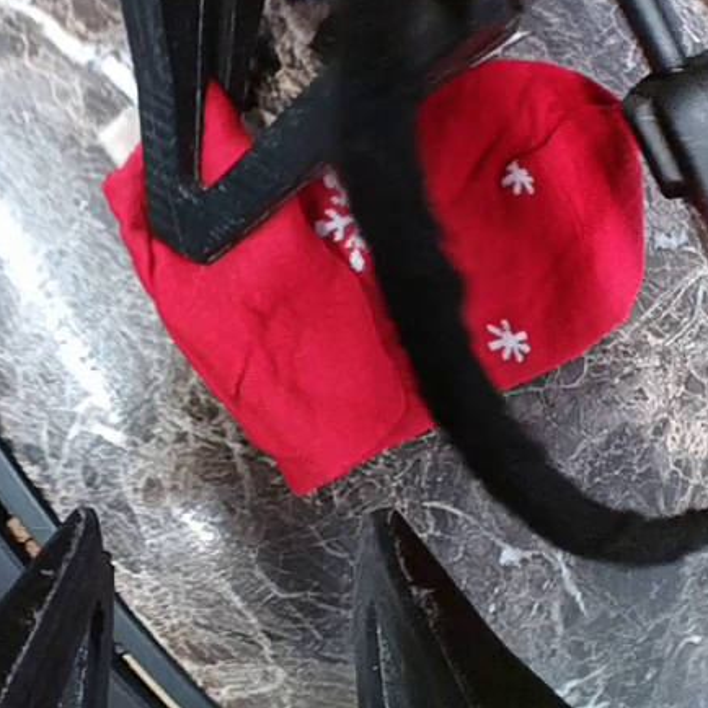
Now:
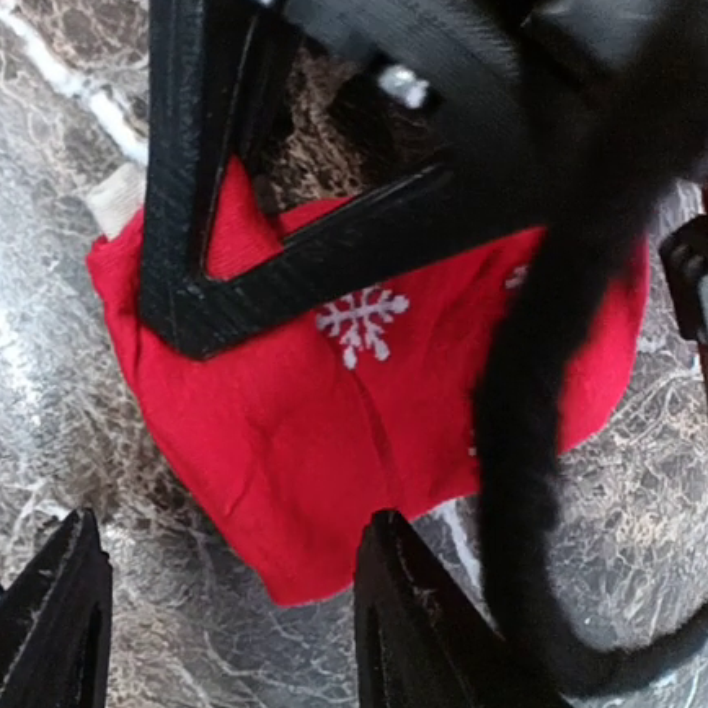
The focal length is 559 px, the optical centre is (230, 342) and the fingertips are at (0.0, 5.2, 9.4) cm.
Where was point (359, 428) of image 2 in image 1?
[359, 316]
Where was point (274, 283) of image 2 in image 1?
[248, 174]
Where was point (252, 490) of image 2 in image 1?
[251, 366]
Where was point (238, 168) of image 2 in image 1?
[217, 91]
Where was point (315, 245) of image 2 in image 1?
[271, 132]
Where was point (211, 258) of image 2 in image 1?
[203, 169]
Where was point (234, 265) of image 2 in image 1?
[219, 169]
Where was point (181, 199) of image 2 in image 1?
[166, 119]
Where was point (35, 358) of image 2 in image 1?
[73, 287]
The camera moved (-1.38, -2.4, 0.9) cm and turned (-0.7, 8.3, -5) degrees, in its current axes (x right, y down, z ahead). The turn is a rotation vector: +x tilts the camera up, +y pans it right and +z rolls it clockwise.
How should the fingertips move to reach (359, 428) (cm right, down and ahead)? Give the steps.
Match in image 1: (359, 316)
Lens distortion: small
Corrected for the turn = (359, 316) rotated by (0.7, -8.3, 5) degrees = (278, 317)
Parallax in y = 317 - 428 = -111 px
Pixels from centre = 317 - 342 = -25 px
Depth = (focal length · move down - pixels from centre · move ahead) / parallax = (559 · (-2.4) - (-25) · 0.9) / (-111) = (-1341.6 - (-22.5)) / (-111) = -1319.1 / (-111) = 11.9 cm
Right of the camera = (x - centre x) · depth / focal length = (359 - 230) · 11.9 / 559 = 2.7 cm
Down from the camera = (y - centre y) · depth / focal length = (428 - 342) · 11.9 / 559 = 1.8 cm
Offset = (right, down, depth) - fingertips = (2.7, 1.8, 11.9) - (0.0, 5.2, 9.4) = (2.7, -3.4, 2.5) cm
Between the fingers? no
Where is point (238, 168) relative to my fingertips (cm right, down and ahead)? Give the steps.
Match in image 1: (217, 91)
Lens distortion: too large to triangulate
Depth ≈ 10.0 cm
Right of the camera = (x - centre x) · depth / focal length = (238 - 230) · 10.0 / 559 = 0.1 cm
Down from the camera = (y - centre y) · depth / focal length = (168 - 342) · 10.0 / 559 = -3.1 cm
Offset = (right, down, depth) - fingertips = (0.1, -3.1, 10.0) - (0.0, 5.2, 9.4) = (0.1, -8.3, 0.6) cm
Between the fingers? no
